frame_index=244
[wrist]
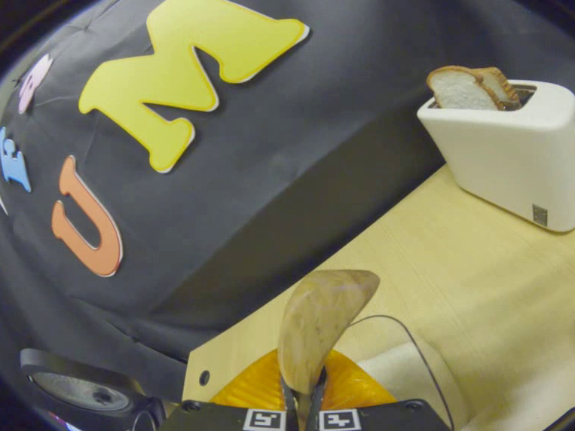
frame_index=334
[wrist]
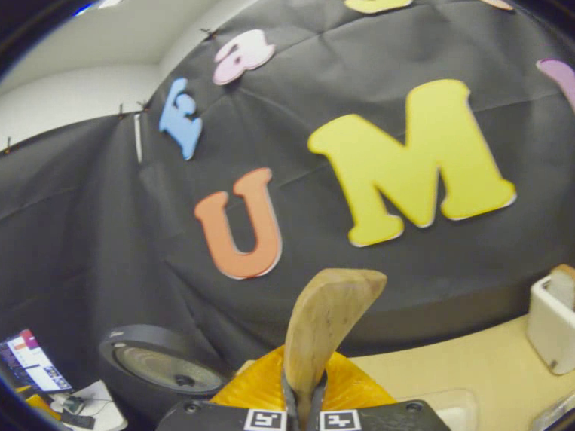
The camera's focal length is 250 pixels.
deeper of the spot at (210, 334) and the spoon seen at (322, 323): spot at (210, 334)
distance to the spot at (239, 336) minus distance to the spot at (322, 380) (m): 0.740
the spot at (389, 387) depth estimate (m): 0.390
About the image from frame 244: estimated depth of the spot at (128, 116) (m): 0.344
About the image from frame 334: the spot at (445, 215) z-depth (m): 0.410
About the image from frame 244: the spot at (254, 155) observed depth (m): 0.378
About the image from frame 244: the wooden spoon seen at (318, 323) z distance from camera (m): 0.084
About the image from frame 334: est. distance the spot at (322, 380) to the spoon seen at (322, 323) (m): 0.033
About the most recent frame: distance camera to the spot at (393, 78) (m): 0.417
